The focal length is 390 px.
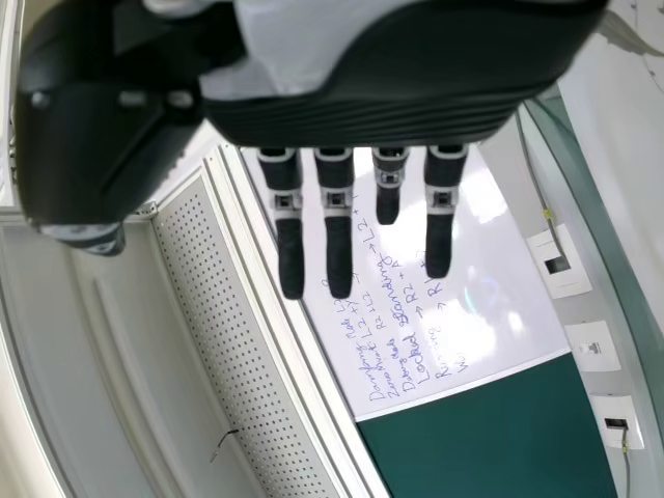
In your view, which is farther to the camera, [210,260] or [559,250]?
[210,260]

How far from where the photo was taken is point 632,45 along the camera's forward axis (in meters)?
0.149

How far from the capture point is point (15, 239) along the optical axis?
21.08 inches

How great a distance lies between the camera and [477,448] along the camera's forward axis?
58.2 centimetres

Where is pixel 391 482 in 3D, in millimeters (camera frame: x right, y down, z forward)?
(68, 427, 642)

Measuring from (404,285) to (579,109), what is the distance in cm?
43.0

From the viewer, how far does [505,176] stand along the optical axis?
52.9 centimetres

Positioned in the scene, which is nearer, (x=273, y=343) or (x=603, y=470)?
(x=603, y=470)

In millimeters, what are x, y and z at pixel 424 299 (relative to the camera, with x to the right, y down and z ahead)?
(115, 81, 624)

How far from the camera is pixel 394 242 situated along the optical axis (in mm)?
637

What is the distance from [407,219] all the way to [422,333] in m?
0.189

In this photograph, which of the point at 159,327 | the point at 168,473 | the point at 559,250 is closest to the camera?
the point at 559,250

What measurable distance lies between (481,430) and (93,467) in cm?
63.0

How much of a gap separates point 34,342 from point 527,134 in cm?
80.6

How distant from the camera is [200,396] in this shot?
748 mm

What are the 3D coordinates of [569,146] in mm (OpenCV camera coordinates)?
(273, -131, 447)

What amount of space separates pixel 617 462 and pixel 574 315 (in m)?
0.237

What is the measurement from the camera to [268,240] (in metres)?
0.723

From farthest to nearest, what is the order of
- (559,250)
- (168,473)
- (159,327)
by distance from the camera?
(159,327), (168,473), (559,250)

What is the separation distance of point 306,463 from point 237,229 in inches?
19.06

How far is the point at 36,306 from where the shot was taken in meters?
0.529

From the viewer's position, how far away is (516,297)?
0.556 metres

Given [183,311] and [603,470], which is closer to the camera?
[603,470]
